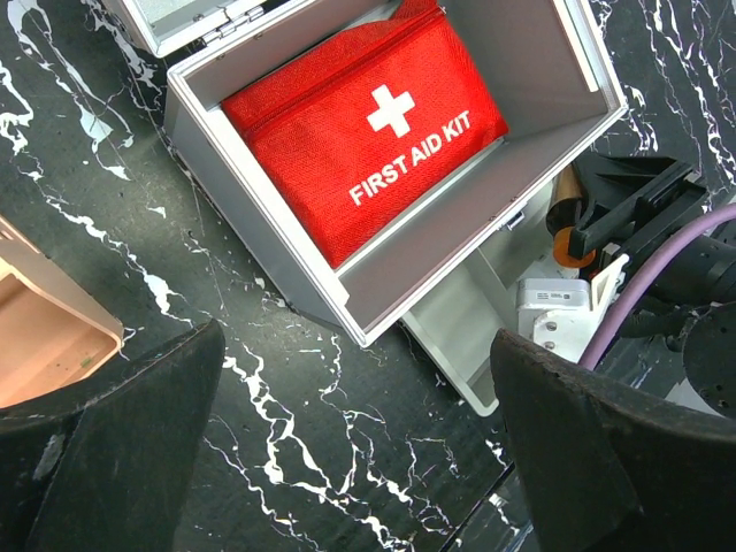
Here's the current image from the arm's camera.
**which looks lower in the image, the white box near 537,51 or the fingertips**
The fingertips.

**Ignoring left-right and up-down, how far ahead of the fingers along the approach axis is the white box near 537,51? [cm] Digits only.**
25.5

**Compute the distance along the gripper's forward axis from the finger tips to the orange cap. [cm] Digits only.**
13.1

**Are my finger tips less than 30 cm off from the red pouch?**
Yep.

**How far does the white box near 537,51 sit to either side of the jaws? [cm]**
right 12.9

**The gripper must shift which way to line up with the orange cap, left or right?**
right

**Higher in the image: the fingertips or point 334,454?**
The fingertips.

